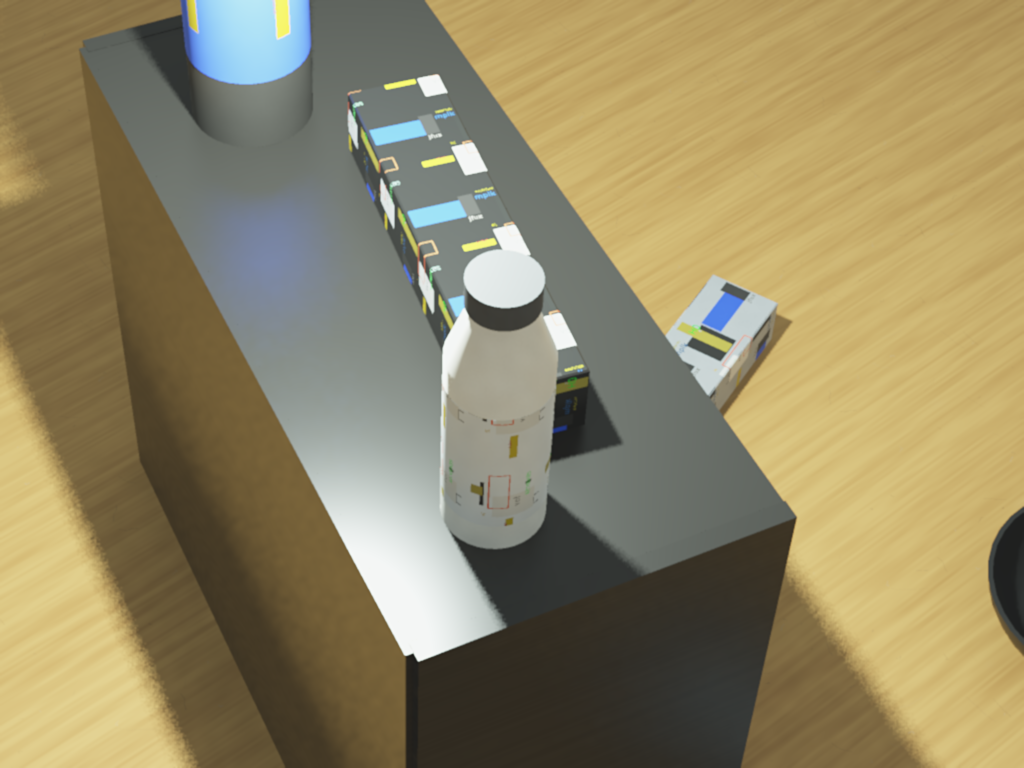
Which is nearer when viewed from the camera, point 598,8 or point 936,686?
point 936,686

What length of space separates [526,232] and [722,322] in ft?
1.294

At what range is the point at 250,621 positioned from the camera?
3.714ft

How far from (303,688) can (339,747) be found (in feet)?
0.160

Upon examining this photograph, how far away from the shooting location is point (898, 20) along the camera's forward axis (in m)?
1.637

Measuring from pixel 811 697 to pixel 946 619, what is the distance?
10.4cm

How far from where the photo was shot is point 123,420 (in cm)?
133.8

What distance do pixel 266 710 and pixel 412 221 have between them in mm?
355

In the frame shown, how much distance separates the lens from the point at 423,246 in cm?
93.4

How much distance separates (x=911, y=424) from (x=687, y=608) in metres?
0.502

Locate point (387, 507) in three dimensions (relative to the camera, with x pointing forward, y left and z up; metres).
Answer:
(0.882, 0.052, -0.052)

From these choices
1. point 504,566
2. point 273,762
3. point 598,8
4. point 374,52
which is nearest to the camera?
point 504,566

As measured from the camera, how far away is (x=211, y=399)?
1038 mm

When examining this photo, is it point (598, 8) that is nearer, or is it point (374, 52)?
point (374, 52)

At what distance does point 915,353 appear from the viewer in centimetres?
140.3

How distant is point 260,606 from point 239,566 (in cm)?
3.1

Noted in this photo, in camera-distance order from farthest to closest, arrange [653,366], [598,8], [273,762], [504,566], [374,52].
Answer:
[598,8]
[273,762]
[374,52]
[653,366]
[504,566]

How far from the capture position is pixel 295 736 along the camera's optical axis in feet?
3.659

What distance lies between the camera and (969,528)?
130.6cm

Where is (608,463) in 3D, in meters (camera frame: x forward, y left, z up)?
(0.902, -0.041, -0.034)

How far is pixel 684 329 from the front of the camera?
1360 millimetres

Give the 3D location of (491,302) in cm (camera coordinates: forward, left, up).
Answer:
(77.4, 0.8, 3.0)
